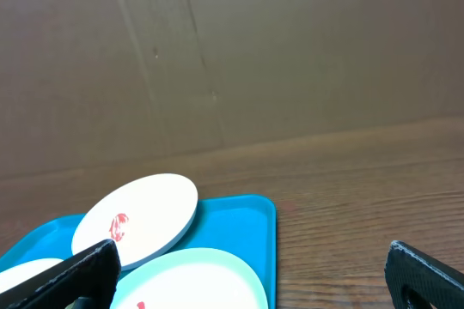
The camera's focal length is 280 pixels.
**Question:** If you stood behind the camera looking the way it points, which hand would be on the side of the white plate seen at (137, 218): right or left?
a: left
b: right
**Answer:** a: left

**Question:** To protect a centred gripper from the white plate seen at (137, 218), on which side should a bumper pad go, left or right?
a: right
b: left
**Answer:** b: left

